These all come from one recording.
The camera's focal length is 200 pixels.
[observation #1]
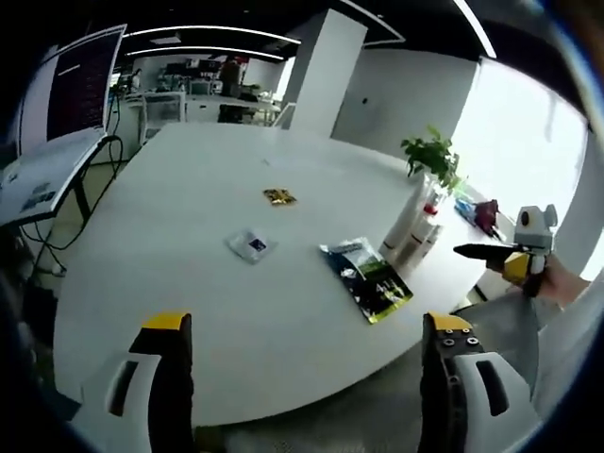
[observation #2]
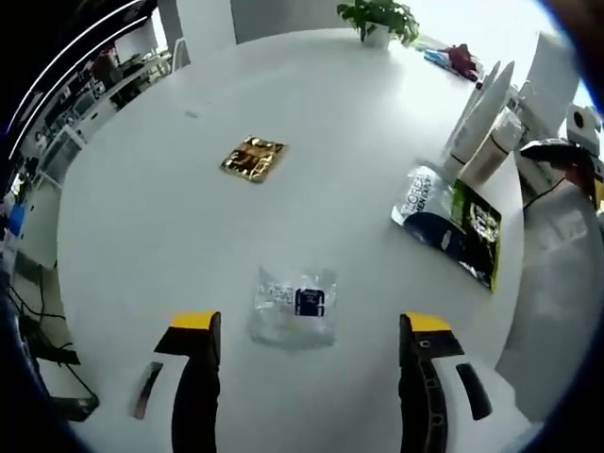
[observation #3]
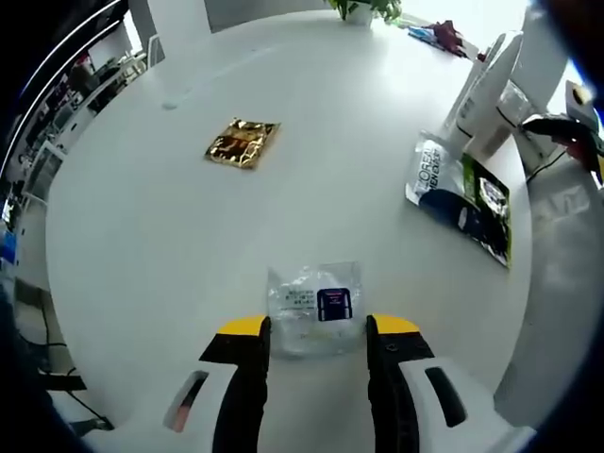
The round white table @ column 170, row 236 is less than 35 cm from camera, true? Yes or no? Yes.
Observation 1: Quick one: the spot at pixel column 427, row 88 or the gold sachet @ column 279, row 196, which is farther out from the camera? The spot at pixel column 427, row 88.
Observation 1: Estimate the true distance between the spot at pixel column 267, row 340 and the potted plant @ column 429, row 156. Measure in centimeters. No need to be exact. 110 cm.
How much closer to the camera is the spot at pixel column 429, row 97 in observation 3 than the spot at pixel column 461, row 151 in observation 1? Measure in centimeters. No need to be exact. 158 cm.
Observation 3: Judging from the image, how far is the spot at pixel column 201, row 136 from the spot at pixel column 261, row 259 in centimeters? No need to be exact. 17 cm.
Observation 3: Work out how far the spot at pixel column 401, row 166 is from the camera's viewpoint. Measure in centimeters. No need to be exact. 17 cm.
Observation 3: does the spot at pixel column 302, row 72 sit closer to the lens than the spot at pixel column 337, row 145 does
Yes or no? No.
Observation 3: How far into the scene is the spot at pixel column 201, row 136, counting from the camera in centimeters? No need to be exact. 19 cm.
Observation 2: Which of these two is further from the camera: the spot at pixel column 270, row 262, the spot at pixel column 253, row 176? The spot at pixel column 253, row 176.
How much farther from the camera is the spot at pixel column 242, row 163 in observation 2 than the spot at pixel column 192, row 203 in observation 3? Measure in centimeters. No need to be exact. 6 cm.
